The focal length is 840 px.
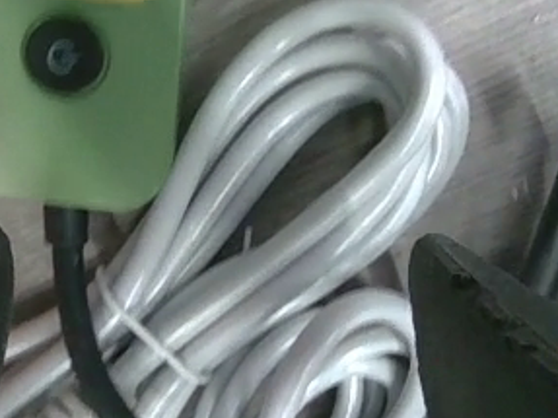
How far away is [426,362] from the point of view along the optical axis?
0.136 m

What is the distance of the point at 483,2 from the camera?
0.191 meters

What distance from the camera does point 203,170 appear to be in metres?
0.184

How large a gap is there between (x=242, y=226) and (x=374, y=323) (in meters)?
0.040

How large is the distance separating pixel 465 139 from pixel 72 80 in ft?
0.294

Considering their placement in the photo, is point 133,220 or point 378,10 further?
point 133,220

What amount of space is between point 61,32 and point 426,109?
7.2 centimetres

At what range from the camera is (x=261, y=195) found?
0.657 feet

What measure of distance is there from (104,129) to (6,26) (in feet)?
0.089

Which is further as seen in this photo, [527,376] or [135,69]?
[135,69]

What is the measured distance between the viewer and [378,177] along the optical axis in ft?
0.567

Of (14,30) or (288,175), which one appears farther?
(288,175)

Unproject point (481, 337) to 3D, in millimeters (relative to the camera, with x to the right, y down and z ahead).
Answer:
(25, 16, 108)

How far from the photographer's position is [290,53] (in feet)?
0.587

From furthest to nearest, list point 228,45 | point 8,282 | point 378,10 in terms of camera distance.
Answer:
1. point 228,45
2. point 378,10
3. point 8,282

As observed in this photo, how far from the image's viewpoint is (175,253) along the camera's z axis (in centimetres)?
18.6

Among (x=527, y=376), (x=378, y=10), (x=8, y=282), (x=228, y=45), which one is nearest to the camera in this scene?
(x=527, y=376)

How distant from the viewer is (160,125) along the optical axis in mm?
165

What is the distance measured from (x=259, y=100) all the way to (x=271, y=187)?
1.06 inches

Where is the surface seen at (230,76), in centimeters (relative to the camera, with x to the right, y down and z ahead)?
(-1.0, -2.8, 17.6)

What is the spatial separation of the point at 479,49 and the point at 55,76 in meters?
0.097

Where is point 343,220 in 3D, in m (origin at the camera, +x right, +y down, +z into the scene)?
(0.013, 0.002, 0.179)

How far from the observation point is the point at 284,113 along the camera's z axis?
0.180 meters
